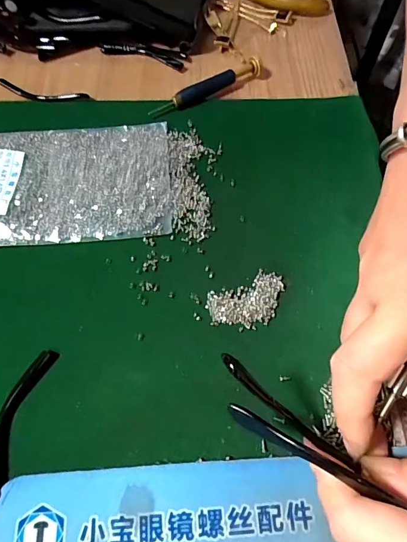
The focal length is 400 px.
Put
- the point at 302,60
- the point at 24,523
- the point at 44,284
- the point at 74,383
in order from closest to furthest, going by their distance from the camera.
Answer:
the point at 24,523
the point at 74,383
the point at 44,284
the point at 302,60

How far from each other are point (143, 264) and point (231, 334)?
66 mm

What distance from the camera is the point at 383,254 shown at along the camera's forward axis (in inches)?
5.90

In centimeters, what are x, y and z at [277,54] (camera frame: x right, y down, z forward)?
(6.0, -17.6, 32.3)

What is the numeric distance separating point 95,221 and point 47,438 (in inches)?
4.84

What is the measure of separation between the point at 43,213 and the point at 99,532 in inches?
6.91

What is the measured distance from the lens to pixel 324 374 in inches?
8.33

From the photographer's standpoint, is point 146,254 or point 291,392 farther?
point 146,254

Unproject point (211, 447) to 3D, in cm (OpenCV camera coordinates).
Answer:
(0.4, 8.5, 19.2)

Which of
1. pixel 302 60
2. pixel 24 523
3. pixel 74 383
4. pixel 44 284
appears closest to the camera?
pixel 24 523

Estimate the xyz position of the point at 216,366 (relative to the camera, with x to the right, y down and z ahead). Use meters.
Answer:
(0.007, 0.050, 0.209)

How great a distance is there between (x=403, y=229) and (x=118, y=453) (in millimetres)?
158

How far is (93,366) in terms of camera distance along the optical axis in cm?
21.0

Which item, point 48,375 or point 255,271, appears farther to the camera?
point 255,271

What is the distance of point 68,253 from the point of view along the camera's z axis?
0.778 ft

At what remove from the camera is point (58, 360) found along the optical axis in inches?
8.32

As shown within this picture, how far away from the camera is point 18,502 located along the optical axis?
0.180 m

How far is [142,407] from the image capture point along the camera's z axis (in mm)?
200

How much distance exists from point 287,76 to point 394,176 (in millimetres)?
199

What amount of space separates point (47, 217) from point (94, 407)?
11.9cm

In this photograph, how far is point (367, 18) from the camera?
4.288 ft

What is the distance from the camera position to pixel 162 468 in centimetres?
18.2

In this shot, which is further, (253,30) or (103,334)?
(253,30)
